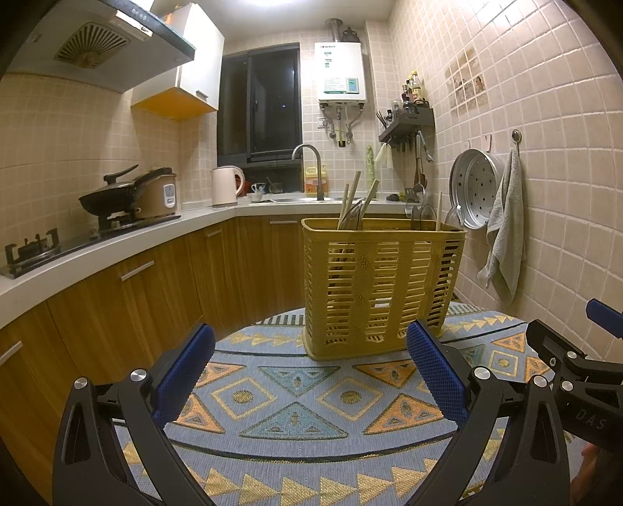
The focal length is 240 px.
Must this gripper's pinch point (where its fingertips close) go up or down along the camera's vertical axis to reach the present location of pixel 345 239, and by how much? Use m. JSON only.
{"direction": "up", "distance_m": 0.051}

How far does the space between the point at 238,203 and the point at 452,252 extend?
1.384m

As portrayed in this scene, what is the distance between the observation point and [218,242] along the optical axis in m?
1.059

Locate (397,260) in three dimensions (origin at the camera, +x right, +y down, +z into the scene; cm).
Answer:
(8.4, 0.2, 22.7)

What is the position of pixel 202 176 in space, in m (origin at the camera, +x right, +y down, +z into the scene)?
(-0.785, -0.582, 1.525)

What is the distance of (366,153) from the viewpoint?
161.3 centimetres

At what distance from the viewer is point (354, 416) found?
0.177 metres

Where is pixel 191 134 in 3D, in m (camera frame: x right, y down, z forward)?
(-0.873, -0.895, 1.405)

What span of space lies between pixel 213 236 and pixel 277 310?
0.610 meters

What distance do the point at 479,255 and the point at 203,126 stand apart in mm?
1838

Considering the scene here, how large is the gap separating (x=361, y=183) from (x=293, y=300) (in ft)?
3.207

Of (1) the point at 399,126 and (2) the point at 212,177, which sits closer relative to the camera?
(1) the point at 399,126

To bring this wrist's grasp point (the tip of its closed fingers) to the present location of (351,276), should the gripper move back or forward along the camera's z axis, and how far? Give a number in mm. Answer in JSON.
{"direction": "forward", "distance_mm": 96}

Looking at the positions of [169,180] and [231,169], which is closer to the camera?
[169,180]

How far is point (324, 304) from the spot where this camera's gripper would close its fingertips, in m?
0.105

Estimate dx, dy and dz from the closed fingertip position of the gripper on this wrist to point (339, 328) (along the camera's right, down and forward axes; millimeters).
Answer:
(30, 40, 115)

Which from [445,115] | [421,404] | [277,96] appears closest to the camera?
[421,404]

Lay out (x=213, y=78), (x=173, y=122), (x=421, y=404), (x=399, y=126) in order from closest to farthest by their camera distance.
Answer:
1. (x=421, y=404)
2. (x=399, y=126)
3. (x=213, y=78)
4. (x=173, y=122)

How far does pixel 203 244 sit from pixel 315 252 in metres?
0.831

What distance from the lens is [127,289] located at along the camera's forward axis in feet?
1.601

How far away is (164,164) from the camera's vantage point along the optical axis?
1306 mm

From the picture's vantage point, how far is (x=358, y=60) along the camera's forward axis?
1275mm

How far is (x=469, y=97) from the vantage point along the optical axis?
0.578 m

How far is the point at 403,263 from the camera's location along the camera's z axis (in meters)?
0.229

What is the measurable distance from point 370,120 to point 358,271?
5.579 ft

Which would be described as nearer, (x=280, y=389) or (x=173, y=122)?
(x=280, y=389)

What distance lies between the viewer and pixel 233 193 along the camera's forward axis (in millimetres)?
1350
